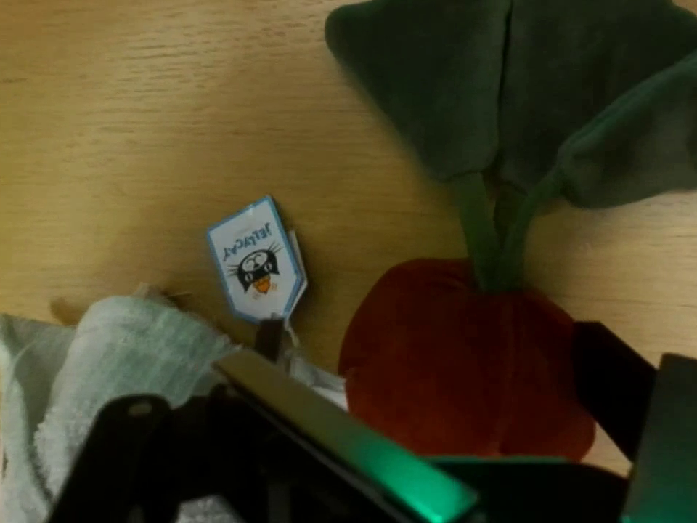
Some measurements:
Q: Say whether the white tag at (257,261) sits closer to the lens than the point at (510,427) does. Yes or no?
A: No
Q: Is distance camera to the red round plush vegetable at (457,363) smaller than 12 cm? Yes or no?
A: No
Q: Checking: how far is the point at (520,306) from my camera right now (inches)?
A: 6.8 in
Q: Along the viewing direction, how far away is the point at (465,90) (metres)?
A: 0.183 m
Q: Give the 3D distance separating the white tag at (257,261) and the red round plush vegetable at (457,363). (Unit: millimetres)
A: 84 mm
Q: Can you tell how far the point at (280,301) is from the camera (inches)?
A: 7.9 in
